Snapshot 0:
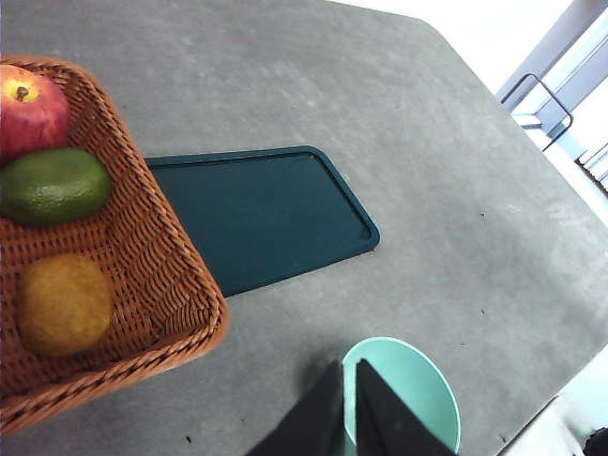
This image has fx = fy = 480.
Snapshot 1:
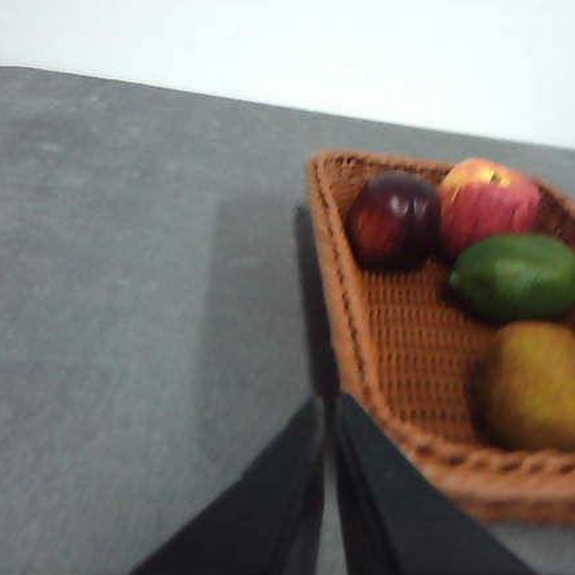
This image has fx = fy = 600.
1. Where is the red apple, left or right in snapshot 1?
right
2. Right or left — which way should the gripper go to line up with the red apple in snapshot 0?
left
